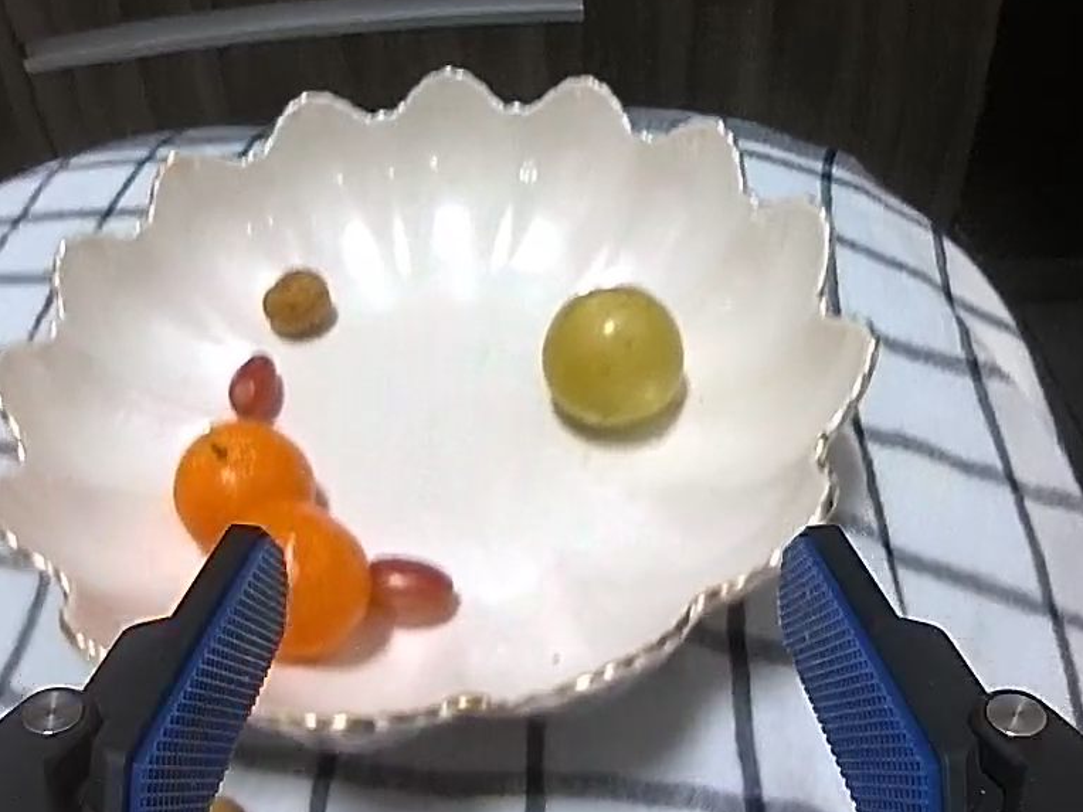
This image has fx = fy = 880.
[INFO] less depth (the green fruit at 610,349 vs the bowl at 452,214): The green fruit
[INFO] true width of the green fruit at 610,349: 0.05 m
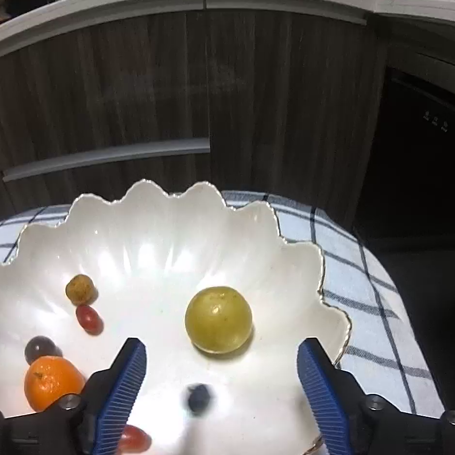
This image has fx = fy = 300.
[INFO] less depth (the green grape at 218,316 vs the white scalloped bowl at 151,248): The green grape
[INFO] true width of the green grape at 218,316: 0.05 m
